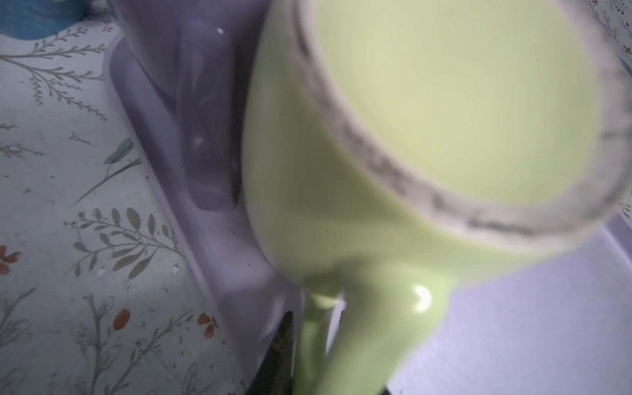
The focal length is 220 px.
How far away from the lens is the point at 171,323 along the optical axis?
0.340 feet

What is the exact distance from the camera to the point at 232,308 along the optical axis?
107 mm

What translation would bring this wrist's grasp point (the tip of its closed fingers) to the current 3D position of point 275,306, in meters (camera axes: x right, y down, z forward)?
(-0.020, 0.000, 0.018)

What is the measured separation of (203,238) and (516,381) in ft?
0.628

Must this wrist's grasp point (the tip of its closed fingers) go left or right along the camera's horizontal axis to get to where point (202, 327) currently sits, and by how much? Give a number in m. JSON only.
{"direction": "left", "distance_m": 0.054}

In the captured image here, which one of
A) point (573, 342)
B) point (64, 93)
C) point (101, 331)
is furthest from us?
point (573, 342)

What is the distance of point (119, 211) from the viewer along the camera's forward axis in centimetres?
11.2

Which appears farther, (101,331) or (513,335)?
(513,335)

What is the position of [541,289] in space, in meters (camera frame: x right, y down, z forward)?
(0.152, 0.058, 0.149)

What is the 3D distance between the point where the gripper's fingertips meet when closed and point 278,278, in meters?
0.031

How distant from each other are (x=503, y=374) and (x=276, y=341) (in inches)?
5.54

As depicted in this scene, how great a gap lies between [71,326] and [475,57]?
16.8cm

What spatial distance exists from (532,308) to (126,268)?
23.7 cm

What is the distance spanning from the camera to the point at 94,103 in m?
0.123

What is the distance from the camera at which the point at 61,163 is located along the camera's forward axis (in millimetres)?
112

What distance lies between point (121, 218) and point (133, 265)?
0.024 metres

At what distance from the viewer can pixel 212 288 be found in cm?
10.6

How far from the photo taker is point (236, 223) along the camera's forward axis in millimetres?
119

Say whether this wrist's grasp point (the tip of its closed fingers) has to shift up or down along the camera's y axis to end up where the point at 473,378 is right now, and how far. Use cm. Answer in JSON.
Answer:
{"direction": "down", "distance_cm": 4.3}

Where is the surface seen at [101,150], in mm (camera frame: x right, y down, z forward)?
(-114, -23, 118)

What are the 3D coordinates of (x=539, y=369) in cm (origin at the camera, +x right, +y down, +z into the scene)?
(13.4, 9.7, 13.3)

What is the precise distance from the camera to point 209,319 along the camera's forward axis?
4.22 inches

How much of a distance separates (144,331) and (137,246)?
0.037 meters

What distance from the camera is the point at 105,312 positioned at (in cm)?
10.0

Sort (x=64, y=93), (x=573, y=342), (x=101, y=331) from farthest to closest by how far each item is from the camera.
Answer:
(x=573, y=342)
(x=64, y=93)
(x=101, y=331)

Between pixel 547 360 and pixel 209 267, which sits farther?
pixel 547 360

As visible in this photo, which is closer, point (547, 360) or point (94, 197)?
point (94, 197)
